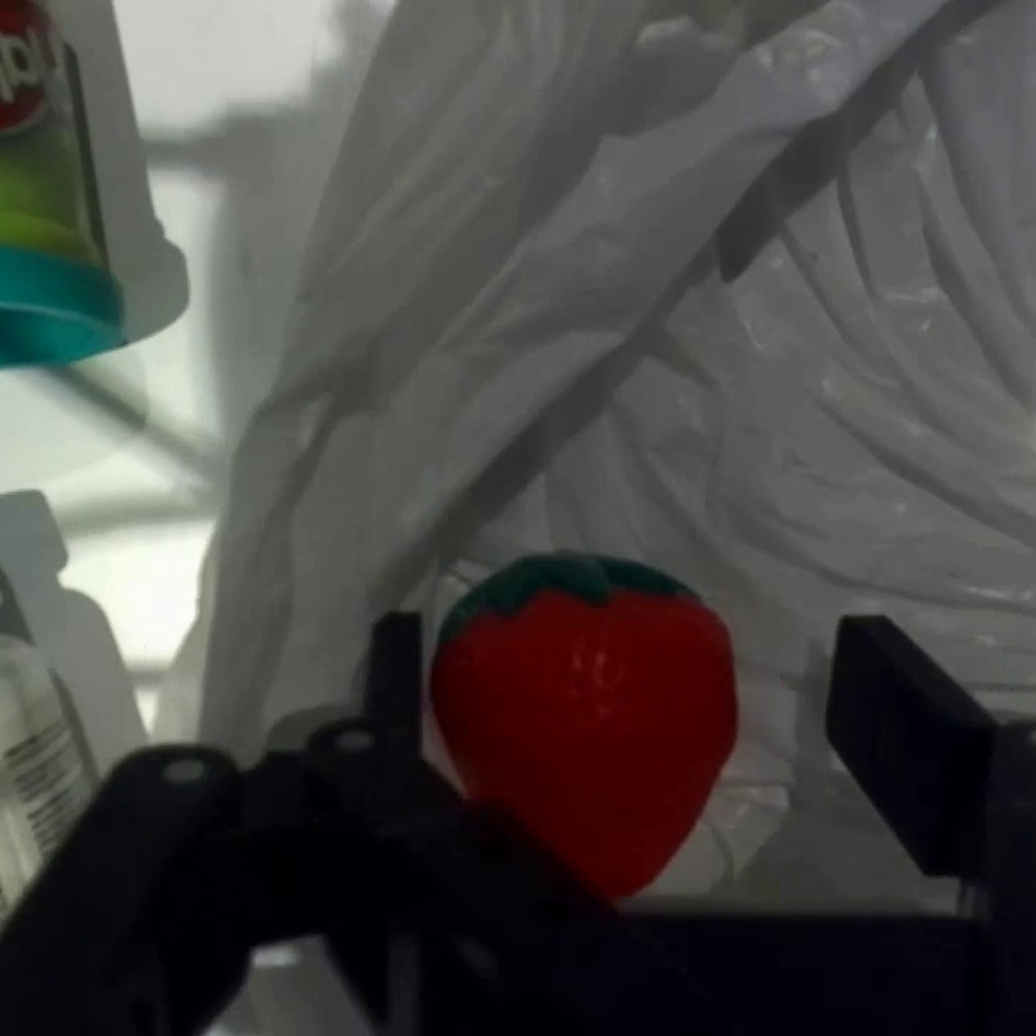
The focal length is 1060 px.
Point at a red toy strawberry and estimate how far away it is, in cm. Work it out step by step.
Position in the image: (586, 720)
Opposite edges: (460, 600), (709, 792)
Span in the image = sqrt((709 - 460)^2 + (792 - 600)^2) = 314 px
Physical span: about 4.5 cm
Depth = focal length * physical span / span in the image = 1060 * 4.5 / 314 = 15.2 cm
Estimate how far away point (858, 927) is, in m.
0.094
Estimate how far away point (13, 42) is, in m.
0.136
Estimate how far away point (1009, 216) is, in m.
0.171
